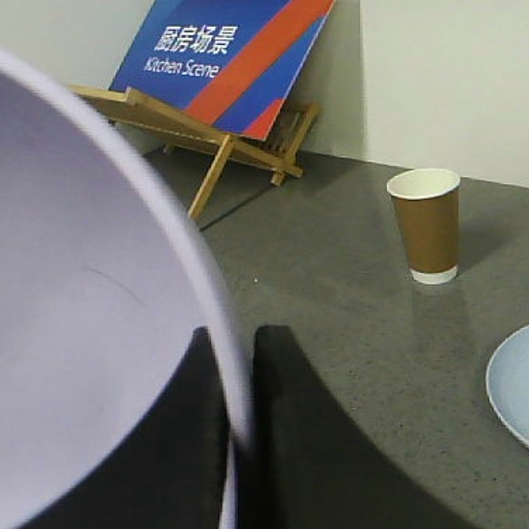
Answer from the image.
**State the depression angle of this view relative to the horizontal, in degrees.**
28

